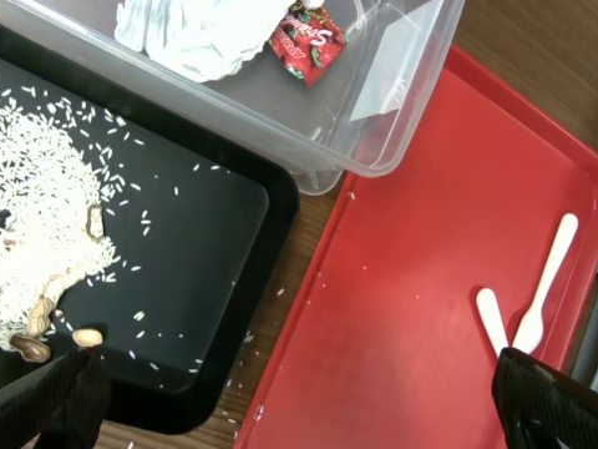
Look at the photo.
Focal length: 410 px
- How far the fingers are from the red tray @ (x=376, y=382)? No need to be exact.
- ~0.28 m.
- Exercise: find the lateral displacement from the fingertips to the white spoon @ (x=531, y=326). No need to be exact.
- Right: 0.23 m.
- If the hand keeps moving straight where it points, how far until the fingertips are level with the white spoon @ (x=531, y=326)? No need to be exact.
- ~0.24 m.
